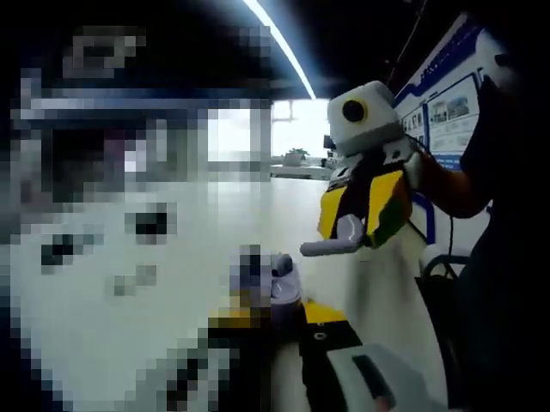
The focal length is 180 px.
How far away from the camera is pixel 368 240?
0.08 metres

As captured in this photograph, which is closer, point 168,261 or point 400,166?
point 400,166

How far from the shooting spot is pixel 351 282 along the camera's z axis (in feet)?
0.47

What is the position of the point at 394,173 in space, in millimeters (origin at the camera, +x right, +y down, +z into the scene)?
(66, -24, 88)

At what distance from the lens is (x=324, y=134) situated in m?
3.93

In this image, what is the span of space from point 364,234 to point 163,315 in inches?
5.55

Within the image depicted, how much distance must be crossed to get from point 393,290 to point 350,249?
3.74 inches

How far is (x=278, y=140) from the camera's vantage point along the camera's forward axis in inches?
164.73

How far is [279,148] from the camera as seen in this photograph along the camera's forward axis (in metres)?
4.25

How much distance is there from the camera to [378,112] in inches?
5.09

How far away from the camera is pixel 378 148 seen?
15.0 cm

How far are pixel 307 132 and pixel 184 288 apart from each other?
444.7 cm

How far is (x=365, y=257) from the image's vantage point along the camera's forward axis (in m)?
0.19

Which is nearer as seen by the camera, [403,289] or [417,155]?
[417,155]

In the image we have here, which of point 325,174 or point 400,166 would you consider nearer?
point 400,166

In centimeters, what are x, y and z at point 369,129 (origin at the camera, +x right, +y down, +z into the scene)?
(8.3, -8.0, 14.0)

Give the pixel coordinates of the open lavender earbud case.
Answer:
[280,281]

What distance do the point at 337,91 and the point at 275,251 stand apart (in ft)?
14.46
